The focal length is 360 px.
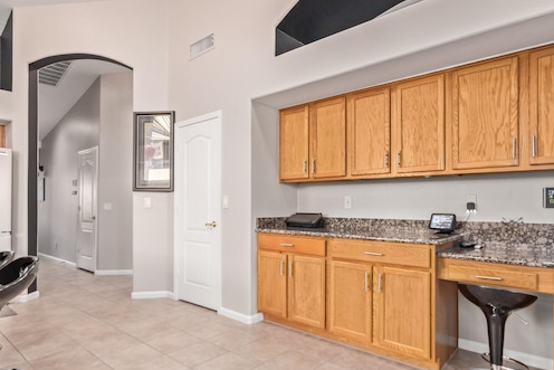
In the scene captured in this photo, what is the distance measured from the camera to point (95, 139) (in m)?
6.60

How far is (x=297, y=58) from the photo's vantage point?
3.24 meters

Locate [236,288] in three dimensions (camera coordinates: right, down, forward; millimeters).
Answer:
(-422, 1100, 3891)

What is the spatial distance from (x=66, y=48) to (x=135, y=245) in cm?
274

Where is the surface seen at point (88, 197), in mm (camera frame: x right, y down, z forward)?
(-3385, 214, 6791)

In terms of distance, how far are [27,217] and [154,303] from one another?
1985mm

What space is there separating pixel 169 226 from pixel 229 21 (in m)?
2.64

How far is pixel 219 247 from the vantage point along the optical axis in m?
4.13

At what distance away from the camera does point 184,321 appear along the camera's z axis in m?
3.87

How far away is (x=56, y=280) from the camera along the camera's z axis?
6.05 meters

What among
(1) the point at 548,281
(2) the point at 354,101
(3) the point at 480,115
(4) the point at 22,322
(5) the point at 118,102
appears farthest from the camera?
(5) the point at 118,102

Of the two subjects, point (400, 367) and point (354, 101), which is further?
point (354, 101)

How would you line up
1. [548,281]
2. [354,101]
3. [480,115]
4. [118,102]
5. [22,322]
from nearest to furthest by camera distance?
[548,281] < [480,115] < [354,101] < [22,322] < [118,102]

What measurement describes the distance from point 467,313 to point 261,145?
247cm

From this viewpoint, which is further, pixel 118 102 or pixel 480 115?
pixel 118 102

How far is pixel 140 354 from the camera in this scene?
10.0 feet

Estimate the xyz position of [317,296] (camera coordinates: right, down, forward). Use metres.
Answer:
(0.37, 1.00, 3.23)

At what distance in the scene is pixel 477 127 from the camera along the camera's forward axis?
2.60m

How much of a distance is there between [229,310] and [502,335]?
262 centimetres

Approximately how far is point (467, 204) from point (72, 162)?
7270 millimetres

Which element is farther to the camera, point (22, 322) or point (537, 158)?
point (22, 322)

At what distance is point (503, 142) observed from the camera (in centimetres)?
248

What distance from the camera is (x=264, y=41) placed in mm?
3602
